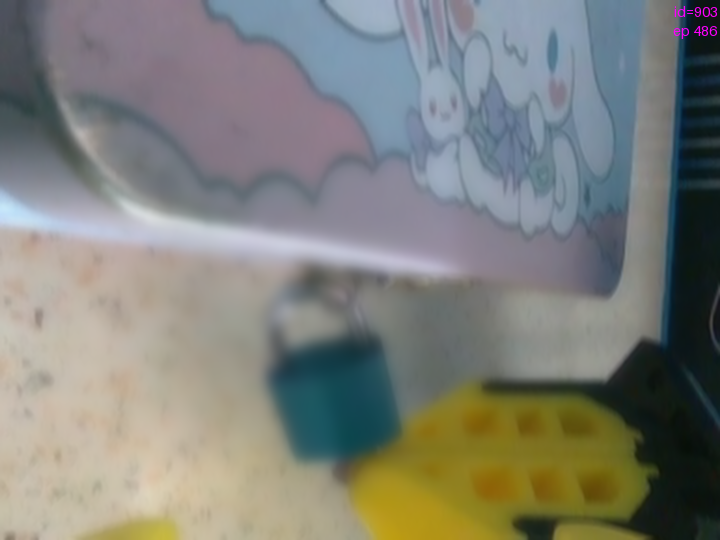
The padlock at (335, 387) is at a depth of 143 millimetres.
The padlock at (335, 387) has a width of 24 millimetres.
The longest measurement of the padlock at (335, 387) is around 38 millimetres.
